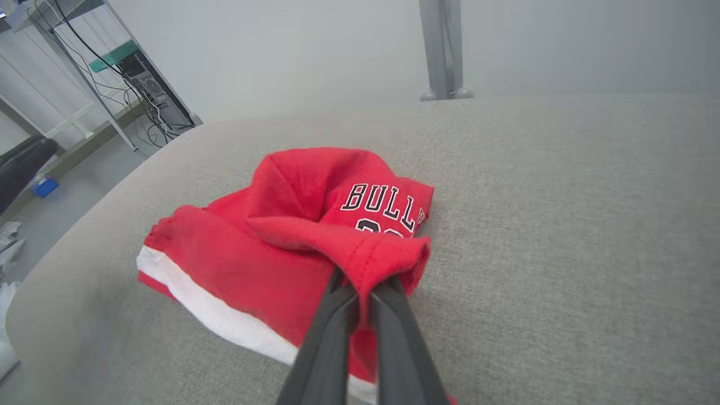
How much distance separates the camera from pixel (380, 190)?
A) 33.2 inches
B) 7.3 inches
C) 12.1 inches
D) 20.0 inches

B)

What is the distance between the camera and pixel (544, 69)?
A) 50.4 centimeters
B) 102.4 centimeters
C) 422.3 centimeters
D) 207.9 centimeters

A)

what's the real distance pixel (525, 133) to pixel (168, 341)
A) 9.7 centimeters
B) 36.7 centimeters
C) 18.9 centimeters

B)

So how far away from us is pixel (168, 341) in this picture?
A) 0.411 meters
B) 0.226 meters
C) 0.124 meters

B)

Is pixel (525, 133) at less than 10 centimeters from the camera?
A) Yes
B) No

B)

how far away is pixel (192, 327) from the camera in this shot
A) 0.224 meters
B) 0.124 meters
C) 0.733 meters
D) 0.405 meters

A)

